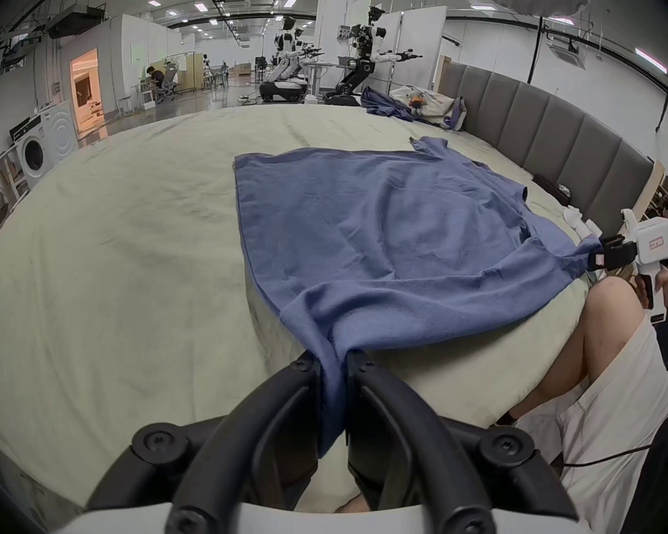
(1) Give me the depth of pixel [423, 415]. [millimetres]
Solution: 61 mm
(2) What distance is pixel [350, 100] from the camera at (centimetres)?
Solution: 212.4 cm
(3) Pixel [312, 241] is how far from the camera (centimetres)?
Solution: 23.7 cm
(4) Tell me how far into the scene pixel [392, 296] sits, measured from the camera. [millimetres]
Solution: 154 mm
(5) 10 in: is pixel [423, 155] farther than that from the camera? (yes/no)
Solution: yes
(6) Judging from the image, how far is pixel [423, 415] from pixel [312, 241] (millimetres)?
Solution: 197 mm
